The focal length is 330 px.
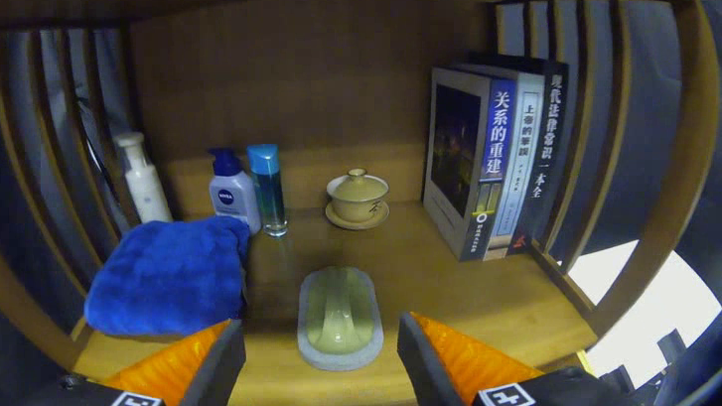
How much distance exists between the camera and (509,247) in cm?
38.4

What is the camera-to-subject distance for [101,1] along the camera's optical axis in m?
0.176

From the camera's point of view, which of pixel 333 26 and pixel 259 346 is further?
pixel 333 26

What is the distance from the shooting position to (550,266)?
0.345 meters

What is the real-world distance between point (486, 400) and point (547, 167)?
33.0 centimetres

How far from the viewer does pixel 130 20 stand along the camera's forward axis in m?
0.291

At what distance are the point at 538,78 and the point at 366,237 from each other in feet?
1.022

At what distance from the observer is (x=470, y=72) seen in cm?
31.1

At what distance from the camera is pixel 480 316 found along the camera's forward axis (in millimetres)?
305

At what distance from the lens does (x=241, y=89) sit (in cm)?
40.2

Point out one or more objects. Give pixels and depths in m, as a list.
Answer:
- countertop (469, 293): 0.338 m

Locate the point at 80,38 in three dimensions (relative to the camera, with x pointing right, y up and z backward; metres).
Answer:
(-0.322, 0.227, -0.223)

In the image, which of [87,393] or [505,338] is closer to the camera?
[87,393]

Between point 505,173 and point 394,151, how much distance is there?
0.663ft

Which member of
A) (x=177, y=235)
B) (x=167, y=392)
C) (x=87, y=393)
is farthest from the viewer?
(x=177, y=235)

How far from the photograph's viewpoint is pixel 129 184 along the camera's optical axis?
34.8 cm

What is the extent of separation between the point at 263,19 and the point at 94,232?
378 mm

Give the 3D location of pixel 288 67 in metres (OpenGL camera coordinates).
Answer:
(-0.093, 0.209, -0.396)
